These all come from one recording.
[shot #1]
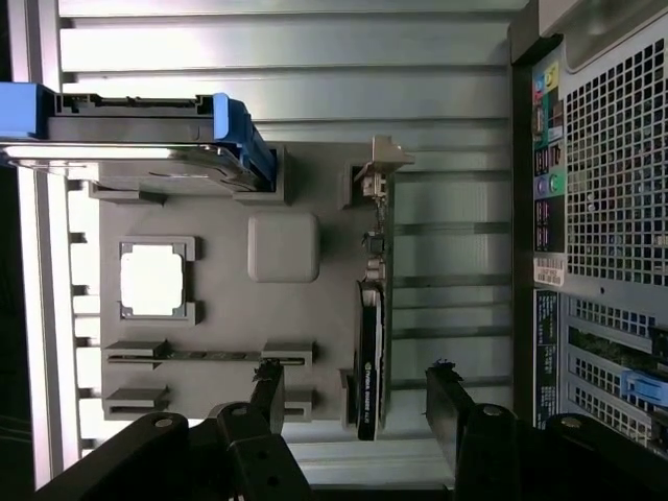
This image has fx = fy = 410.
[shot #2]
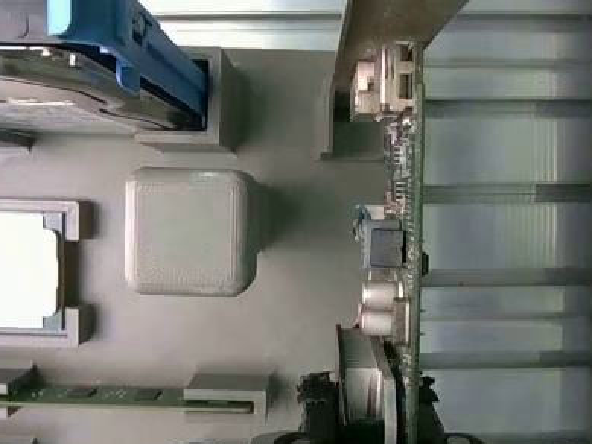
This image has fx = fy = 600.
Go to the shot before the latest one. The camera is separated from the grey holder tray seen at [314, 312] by 31 cm.
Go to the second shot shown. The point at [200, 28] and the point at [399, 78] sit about 18 cm from each other.
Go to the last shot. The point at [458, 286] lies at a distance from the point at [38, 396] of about 19 cm.
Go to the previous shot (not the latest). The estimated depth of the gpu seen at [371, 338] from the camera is 23 cm.
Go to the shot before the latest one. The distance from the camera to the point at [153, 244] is 29 cm.
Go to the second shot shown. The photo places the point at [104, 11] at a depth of 13 cm.
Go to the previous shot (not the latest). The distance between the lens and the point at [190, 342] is 31 cm.
